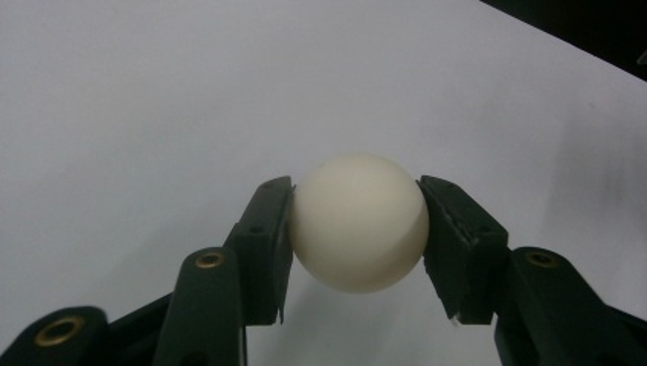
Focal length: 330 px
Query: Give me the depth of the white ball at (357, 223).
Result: Approximately 2.9 inches
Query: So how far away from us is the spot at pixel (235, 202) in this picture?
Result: Approximately 6.5 inches
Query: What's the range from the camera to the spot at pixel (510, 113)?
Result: Approximately 9.7 inches
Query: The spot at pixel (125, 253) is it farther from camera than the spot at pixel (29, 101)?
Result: No
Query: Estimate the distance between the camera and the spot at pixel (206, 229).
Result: Approximately 6.1 inches
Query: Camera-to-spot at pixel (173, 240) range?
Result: Approximately 5.8 inches
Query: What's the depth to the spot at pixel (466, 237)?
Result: Approximately 2.6 inches
